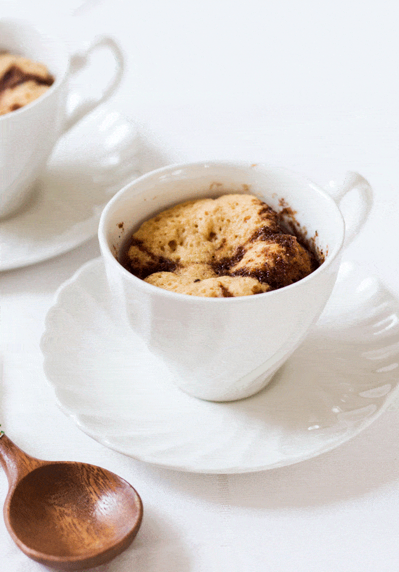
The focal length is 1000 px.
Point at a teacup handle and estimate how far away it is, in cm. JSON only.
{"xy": [108, 88], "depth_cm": 45.1}
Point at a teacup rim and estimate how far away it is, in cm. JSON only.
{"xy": [205, 298], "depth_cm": 30.6}
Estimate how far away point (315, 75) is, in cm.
57.4
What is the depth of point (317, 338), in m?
0.365
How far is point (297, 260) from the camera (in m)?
0.337
